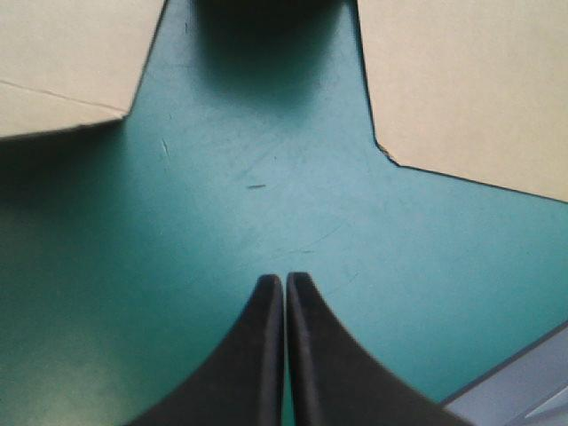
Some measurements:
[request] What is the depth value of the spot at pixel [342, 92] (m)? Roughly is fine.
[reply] 0.24
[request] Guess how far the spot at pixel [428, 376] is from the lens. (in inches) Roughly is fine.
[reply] 8
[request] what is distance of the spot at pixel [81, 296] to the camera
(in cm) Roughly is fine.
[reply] 21
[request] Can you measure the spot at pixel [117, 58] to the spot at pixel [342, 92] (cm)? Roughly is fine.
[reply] 12
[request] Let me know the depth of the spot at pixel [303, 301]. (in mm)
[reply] 98
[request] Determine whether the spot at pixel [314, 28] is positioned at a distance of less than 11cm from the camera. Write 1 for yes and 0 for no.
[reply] 0
